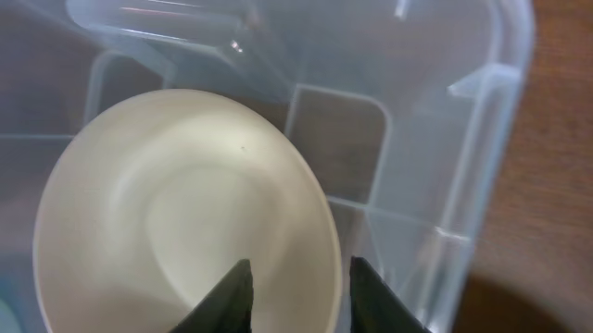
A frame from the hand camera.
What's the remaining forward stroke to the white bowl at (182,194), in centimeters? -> The forward offset of the white bowl from the gripper's fingertips along the approach axis is 12.2cm.
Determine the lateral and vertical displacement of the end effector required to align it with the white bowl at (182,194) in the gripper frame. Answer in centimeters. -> To center the white bowl at (182,194) on the tool axis, the gripper moves 8.4cm left and 4.2cm down.
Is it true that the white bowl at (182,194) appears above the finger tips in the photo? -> Yes.
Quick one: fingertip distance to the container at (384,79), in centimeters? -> From the fingertips, the distance to the container at (384,79) comes to 15.9cm.
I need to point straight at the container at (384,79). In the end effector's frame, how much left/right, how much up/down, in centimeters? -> The sideways and vertical offset from the gripper's axis to the container at (384,79) is 6.1cm right and 4.0cm up.
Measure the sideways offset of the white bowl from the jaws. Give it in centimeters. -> Seen from the wrist camera, the white bowl is offset from the fingertips by 8.4cm left.
